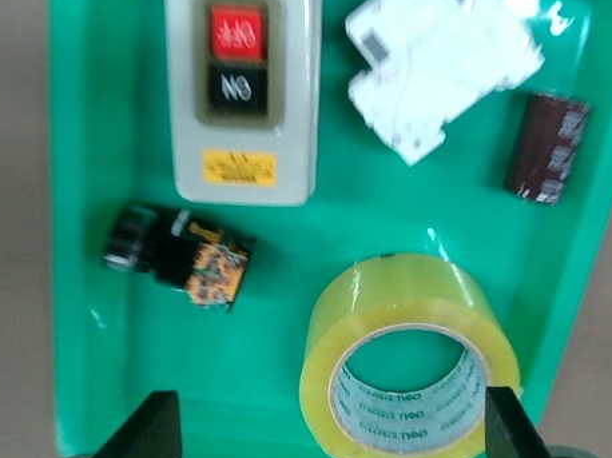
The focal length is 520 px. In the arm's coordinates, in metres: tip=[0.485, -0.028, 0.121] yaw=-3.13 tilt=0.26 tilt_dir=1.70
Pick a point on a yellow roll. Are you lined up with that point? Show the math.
Yellow roll: at (412, 434)
Spot straight below the gripper: (340, 240)
Offset right in the image ≈ 0.037 m
Offset up in the image ≈ -0.103 m
Image right, in the arm's axes = (cos(yaw), sin(yaw)) = (cos(-3.13), sin(-3.13)) = (-1.000, -0.012)
Image up, in the arm's axes = (-sin(yaw), cos(yaw)) = (0.012, -1.000)
Move = offset right · image right + offset up · image up = 0.037 · (-1.000, -0.012) + (-0.103) · (0.012, -1.000) = (-0.038, 0.103) m
New position = tip + move = (0.485, -0.028) + (-0.038, 0.103) = (0.447, 0.075) m
Length of the move = √((-0.038)² + 0.103²) = 0.110 m
Lined up (within 0.02 m)? 0.110 ≥ 0.02, so no
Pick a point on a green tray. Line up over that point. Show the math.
Green tray: at (130, 338)
Spot straight below the gripper: (340, 240)
Offset right in the image ≈ -0.122 m
Offset up in the image ≈ -0.056 m
Image right, in the arm's axes = (cos(yaw), sin(yaw)) = (cos(-3.13), sin(-3.13)) = (-1.000, -0.012)
Image up, in the arm's axes = (-sin(yaw), cos(yaw)) = (0.012, -1.000)
Move = offset right · image right + offset up · image up = -0.122 · (-1.000, -0.012) + (-0.056) · (0.012, -1.000) = (0.121, 0.057) m
New position = tip + move = (0.485, -0.028) + (0.121, 0.057) = (0.606, 0.029) m
Length of the move = √(0.121² + 0.057²) = 0.134 m
Lined up to begin with (within 0.02 m)? 0.134 ≥ 0.02, so no
